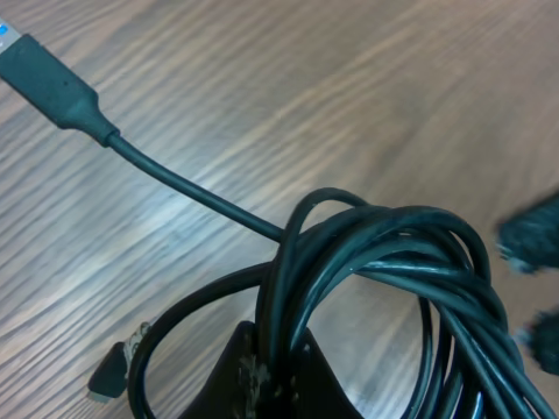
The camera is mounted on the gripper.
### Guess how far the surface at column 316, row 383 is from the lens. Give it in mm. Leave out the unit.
64

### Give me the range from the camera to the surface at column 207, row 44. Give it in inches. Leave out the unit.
10.6

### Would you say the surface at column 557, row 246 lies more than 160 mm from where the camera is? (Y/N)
N.

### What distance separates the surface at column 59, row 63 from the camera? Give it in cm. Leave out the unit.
9.9

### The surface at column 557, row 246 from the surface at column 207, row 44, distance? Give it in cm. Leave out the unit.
24.1

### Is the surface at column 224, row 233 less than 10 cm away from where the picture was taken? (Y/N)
N.

